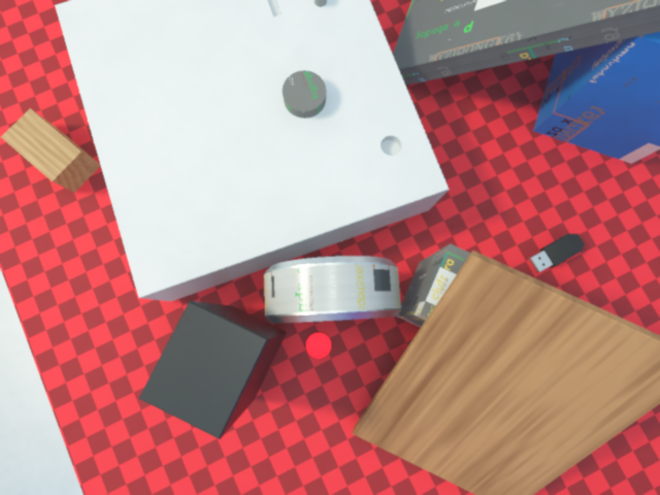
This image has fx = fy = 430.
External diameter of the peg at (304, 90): 0.03 m
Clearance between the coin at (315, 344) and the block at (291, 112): 0.06 m
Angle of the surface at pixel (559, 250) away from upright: 90°
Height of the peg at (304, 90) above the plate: 0.01 m
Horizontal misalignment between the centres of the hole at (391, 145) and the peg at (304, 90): 0.06 m
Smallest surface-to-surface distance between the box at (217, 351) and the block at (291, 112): 0.02 m
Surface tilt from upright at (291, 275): 57°
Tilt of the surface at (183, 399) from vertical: 90°
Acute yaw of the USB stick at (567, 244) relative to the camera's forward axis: 58°
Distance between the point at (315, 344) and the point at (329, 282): 0.09 m
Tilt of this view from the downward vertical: 9°
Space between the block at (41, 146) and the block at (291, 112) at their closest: 0.02 m
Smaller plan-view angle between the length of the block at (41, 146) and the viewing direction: 54°
